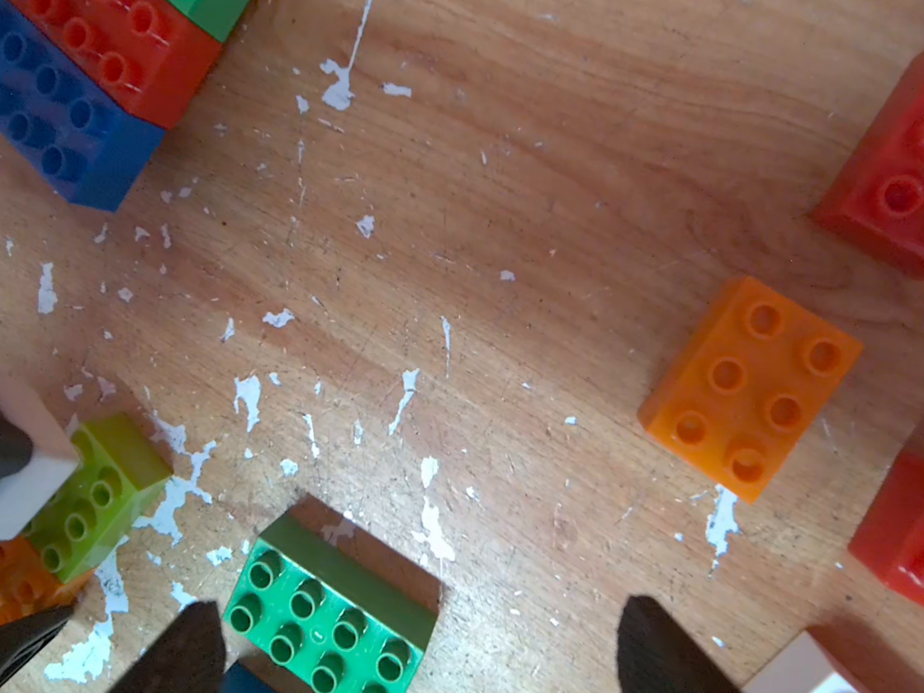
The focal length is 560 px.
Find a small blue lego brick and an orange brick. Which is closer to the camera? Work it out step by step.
Small blue lego brick: at (84, 142), depth ≈ 17.0 cm
Orange brick: at (750, 382), depth ≈ 14.7 cm
Compare the depths: 14.7 < 17.0
Answer: orange brick
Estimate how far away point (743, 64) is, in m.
0.162
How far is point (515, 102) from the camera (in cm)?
17.8
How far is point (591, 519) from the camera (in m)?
0.176
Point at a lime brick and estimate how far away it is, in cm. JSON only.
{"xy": [95, 506], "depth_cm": 19.5}
